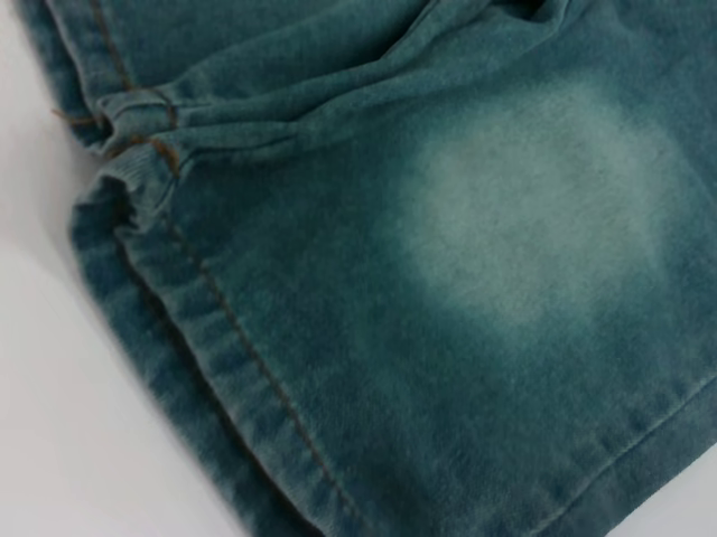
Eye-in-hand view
<question>In the actual world, the point at (x=465, y=93) is how far from the stitched hem @ (x=214, y=369) in inches?</question>
<answer>6.2 inches</answer>
<question>Is the point at (x=689, y=283) or is the stitched hem @ (x=214, y=369) the farther one from the camera?</question>
<answer>the point at (x=689, y=283)</answer>
<question>what depth is the point at (x=551, y=476) at
[inches]</question>
<answer>9.1 inches</answer>
<question>I need the actual distance from the point at (x=551, y=476) to the point at (x=71, y=445), not the on-screen one. [inches]</question>
<answer>6.0 inches</answer>
<question>Depth estimate for the point at (x=594, y=167), please. [inches]</question>
<answer>11.8 inches</answer>
<question>Distance of the point at (x=75, y=484) from the lens in inches?</question>
<answer>6.7 inches</answer>
